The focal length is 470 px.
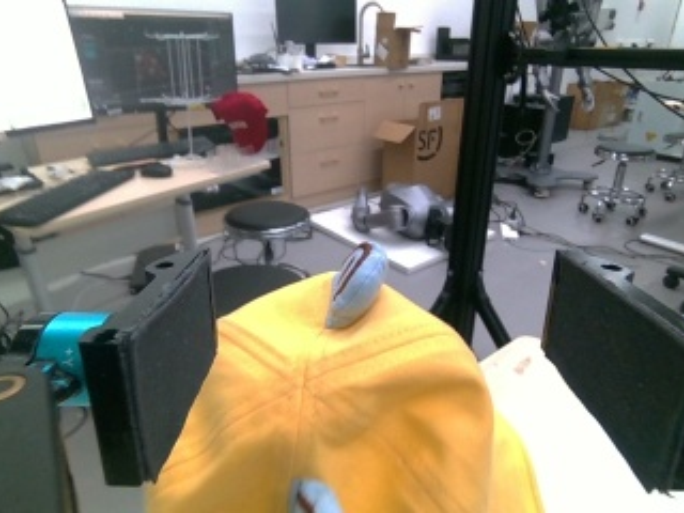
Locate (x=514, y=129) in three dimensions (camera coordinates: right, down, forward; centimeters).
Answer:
(132.9, -98.5, 359.4)

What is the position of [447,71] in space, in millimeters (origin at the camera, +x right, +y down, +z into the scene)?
(785, -1375, 3448)

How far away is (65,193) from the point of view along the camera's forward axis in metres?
1.24

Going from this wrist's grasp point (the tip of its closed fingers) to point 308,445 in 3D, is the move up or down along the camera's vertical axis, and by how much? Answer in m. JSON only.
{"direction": "down", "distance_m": 0.060}

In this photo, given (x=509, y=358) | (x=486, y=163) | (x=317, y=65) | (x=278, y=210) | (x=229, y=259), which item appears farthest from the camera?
(x=317, y=65)

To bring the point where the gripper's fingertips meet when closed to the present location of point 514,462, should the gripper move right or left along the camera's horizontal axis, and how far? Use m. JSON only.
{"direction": "right", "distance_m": 0.078}

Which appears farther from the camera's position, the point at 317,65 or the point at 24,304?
the point at 317,65

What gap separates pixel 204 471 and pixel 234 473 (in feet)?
0.04

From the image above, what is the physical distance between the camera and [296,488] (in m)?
0.17

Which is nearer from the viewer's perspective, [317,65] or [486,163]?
[486,163]

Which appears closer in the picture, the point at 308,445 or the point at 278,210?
the point at 308,445

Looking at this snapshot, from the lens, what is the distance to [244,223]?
1.67m

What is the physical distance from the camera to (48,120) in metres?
1.34

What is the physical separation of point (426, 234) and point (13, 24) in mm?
1911

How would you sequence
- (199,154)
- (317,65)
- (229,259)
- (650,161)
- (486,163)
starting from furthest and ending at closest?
(650,161), (317,65), (229,259), (199,154), (486,163)

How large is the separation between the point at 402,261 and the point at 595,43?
134.5cm

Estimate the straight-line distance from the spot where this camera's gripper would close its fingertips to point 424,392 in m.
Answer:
0.08

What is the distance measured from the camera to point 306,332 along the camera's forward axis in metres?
0.19

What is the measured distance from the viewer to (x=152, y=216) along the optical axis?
181.7 cm

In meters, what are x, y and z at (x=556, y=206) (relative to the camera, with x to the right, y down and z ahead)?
(1.429, -0.335, 3.099)

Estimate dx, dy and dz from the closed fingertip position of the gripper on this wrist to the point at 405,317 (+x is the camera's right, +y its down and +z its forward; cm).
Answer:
(1.8, 1.8, 8.0)

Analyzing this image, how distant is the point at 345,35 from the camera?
10.502 ft

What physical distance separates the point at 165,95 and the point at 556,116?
316.0cm

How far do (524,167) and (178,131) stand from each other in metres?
2.72

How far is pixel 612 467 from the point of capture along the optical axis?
0.46 meters

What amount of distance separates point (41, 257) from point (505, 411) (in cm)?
155.6

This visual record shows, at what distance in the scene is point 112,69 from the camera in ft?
4.94
